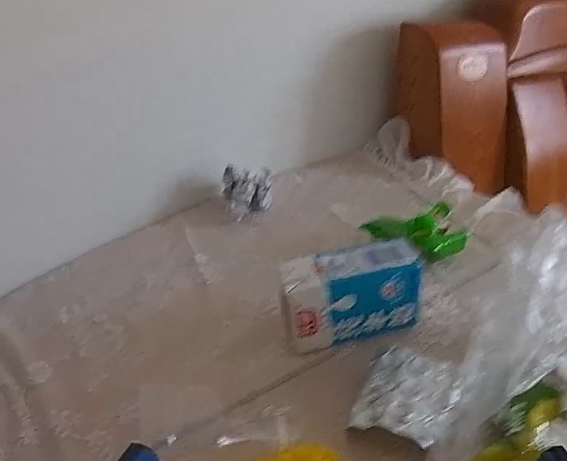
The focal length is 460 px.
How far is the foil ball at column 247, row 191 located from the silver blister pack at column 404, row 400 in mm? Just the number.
315

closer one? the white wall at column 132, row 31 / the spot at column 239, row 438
spot at column 239, row 438

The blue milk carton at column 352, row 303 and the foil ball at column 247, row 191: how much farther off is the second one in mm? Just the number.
186

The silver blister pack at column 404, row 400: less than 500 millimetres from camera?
yep

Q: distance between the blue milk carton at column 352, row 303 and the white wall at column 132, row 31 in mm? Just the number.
363

